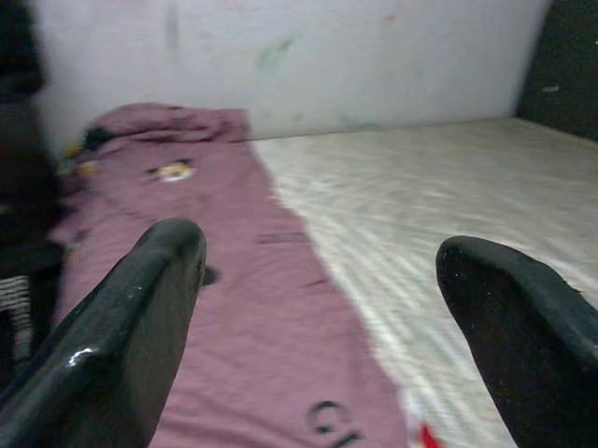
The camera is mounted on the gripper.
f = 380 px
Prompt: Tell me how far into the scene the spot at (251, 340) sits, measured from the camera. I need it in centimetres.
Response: Approximately 54.5 centimetres

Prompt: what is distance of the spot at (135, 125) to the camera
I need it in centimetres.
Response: Approximately 111.6 centimetres

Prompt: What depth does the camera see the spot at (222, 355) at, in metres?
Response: Approximately 0.521 metres

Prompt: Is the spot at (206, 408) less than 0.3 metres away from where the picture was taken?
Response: No

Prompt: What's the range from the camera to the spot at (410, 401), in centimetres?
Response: Approximately 48.3 centimetres

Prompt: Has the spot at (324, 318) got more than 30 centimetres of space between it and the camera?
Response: Yes

